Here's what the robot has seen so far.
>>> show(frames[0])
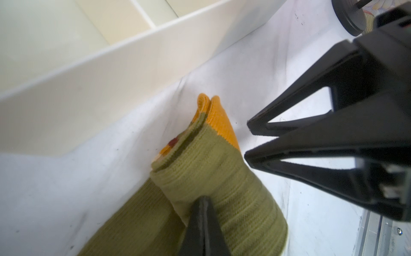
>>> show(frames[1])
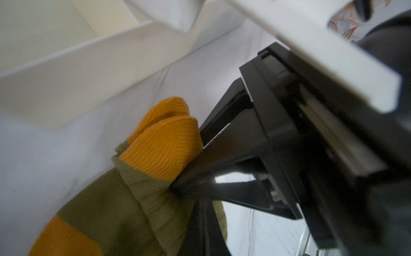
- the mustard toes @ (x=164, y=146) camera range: 0.081m.
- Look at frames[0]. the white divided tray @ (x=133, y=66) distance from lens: 0.066m.
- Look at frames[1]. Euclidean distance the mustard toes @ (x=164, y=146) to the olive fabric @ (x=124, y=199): 0.061m.
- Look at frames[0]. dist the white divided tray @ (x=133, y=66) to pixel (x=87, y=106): 0.027m.
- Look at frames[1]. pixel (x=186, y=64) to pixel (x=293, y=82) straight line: 0.130m.
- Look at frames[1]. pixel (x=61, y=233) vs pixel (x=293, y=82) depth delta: 0.024m.
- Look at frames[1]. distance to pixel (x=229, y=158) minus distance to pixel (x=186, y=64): -0.104m.
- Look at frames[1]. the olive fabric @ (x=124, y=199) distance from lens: 0.107m.
